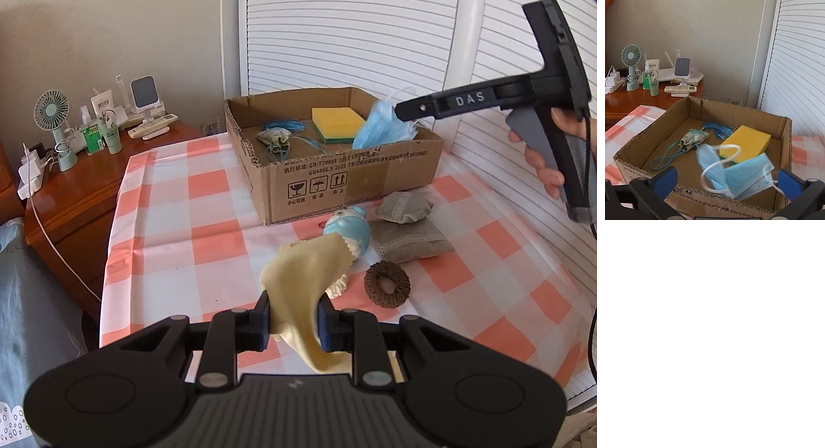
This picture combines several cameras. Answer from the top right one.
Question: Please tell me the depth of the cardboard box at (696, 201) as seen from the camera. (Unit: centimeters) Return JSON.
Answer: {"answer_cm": 19.3}

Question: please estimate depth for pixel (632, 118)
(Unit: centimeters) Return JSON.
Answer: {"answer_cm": 44.8}

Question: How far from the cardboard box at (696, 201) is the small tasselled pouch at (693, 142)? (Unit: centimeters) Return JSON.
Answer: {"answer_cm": 14.6}

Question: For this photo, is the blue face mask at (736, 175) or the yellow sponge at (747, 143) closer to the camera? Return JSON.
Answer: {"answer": "blue face mask"}

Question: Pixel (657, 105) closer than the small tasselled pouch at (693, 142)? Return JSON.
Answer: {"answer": false}

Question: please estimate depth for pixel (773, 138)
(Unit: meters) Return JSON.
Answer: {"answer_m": 0.390}

